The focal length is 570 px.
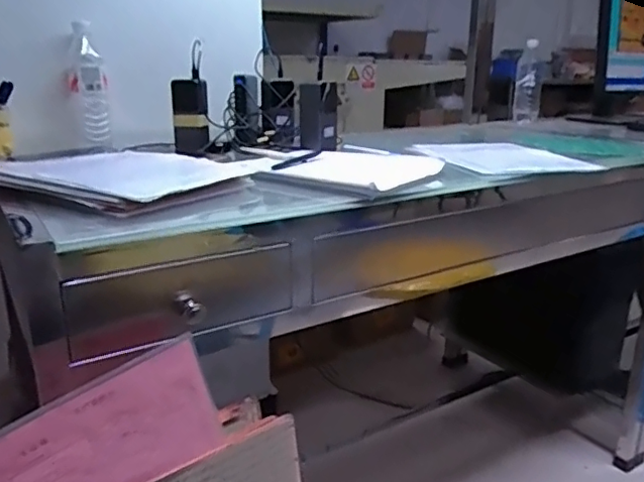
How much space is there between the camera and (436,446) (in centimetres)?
135.6

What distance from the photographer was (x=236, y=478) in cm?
63.8

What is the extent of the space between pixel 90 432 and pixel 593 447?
1311 mm

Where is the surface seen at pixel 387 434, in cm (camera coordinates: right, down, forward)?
(14.9, 44.3, 131.3)

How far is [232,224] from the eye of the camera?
0.652 m

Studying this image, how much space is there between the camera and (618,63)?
1.529 metres

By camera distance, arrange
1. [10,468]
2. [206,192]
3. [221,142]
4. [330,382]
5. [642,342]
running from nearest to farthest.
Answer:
[10,468] → [206,192] → [221,142] → [642,342] → [330,382]

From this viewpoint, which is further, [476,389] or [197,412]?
[476,389]

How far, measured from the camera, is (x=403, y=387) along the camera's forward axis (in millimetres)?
1753

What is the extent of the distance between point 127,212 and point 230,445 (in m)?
0.279

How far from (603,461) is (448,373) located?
0.515 metres

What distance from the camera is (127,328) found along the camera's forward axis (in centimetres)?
63.0

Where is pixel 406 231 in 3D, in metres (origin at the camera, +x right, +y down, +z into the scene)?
(0.119, -0.014, 0.813)

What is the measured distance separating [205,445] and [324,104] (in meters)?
0.613

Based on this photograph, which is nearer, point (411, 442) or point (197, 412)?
point (197, 412)

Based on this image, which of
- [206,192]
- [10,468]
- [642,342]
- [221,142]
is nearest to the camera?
[10,468]

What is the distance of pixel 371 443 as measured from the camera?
1280 millimetres

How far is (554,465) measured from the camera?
1.366 metres

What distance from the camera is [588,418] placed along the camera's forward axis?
1.448 m

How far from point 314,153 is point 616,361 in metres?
1.055

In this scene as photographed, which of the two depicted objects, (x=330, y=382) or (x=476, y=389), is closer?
(x=476, y=389)

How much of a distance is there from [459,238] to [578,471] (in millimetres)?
817

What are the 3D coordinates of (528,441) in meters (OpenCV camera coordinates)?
(0.527, 0.512, 1.463)
